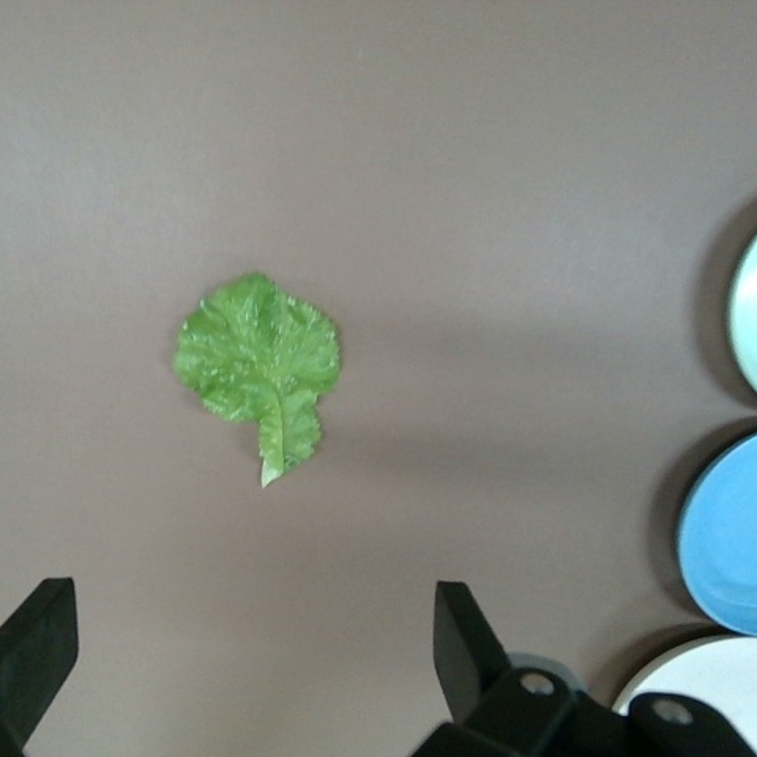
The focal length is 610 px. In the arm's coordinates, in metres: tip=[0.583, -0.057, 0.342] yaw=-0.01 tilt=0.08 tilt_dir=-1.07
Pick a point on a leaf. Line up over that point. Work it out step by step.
Leaf: at (259, 355)
Spot straight below the gripper: (265, 400)
Gap right in the picture: about -0.003 m
Gap up in the picture: about 0.036 m
Picture right, in the arm's axes = (cos(yaw), sin(yaw)) = (cos(-0.01), sin(-0.01)) = (1.000, -0.010)
Picture up, in the arm's axes = (-sin(yaw), cos(yaw)) = (0.010, 1.000)
Move = gap right * picture right + gap up * picture up = -0.003 * (1.000, -0.010) + 0.036 * (0.010, 1.000) = (-0.003, 0.036) m
Target = tip + move = (0.583, -0.057) + (-0.003, 0.036) = (0.580, -0.021) m
Distance to move = sqrt((-0.003)^2 + 0.036^2) = 0.036 m
Lined up before moving (within 0.02 m)? 0.036 >= 0.02, so no
